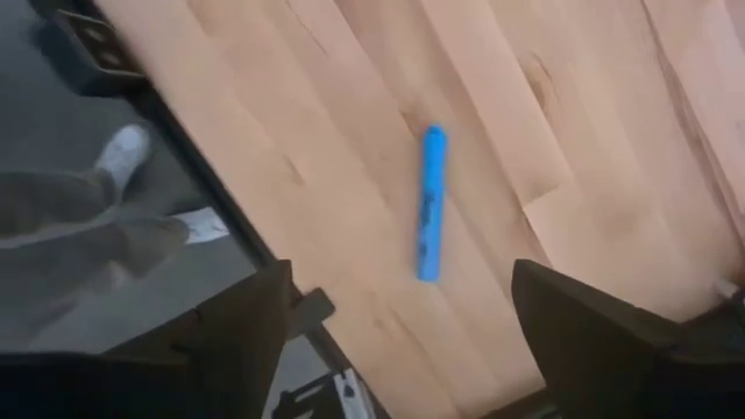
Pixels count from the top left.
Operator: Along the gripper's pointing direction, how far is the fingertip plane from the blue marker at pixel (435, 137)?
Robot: About 0.189 meters.
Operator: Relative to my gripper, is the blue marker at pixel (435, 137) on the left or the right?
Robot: Right.
